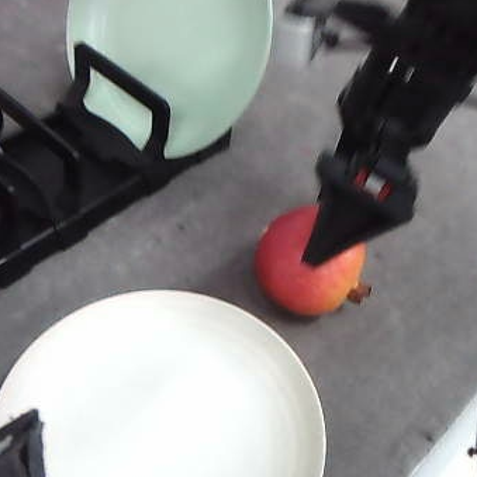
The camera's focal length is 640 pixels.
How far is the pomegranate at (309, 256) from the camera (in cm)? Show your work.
Actual size ≈ 7.9 cm
Endpoints: (294, 210), (328, 311)
Size in pixels = √((328 − 294)² + (311 − 210)²) = 107 px
Distance = focal length × actual size / size in pixels = 640 × 7.9 / 107 = 47.3 cm
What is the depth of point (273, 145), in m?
0.612
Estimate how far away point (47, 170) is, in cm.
52.6
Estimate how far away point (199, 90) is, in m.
0.538
